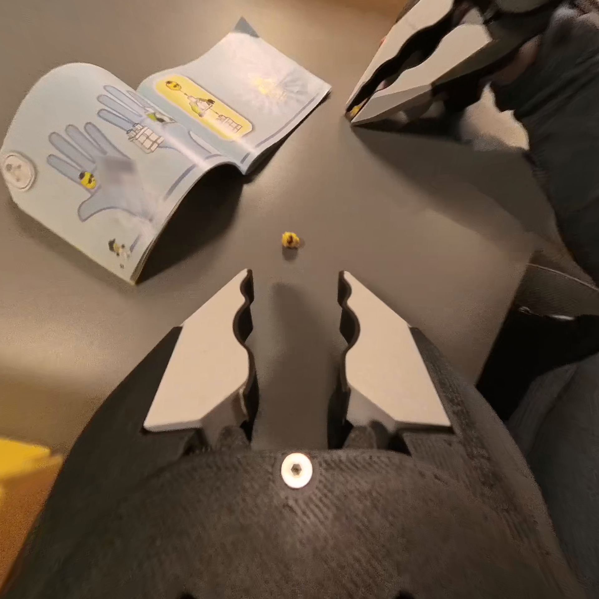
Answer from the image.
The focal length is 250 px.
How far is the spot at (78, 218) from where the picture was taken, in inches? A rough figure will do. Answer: It's 6 inches away.
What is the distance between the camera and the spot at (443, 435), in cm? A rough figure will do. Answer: That's 6 centimeters.
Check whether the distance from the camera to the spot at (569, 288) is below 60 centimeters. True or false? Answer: true
